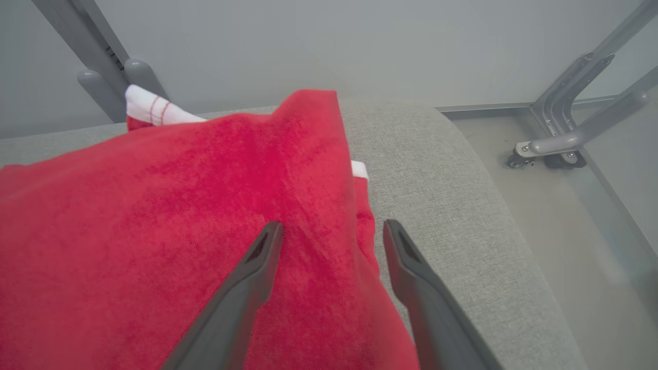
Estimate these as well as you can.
Range to the metal post at 87,47?
A) 1221 mm
B) 2224 mm
C) 368 mm
D) 671 mm
C
Distance from camera to the point at 121,56: does it exceed 200 mm?
A) No
B) Yes
B
Guess how far the point at 69,80 is from the lens.
A) 280 mm
B) 398 mm
B
Could you figure out which of the point at 331,29 and the point at 206,106 is farther away?
A) the point at 206,106
B) the point at 331,29
A
How far away does the point at 74,108 sit from the point where this was shot?
A) 212 mm
B) 442 mm
C) 923 mm
B
Between the point at 59,95 and the metal post at 87,47, what's the distance?
A) 74 mm
B) 118 mm
B
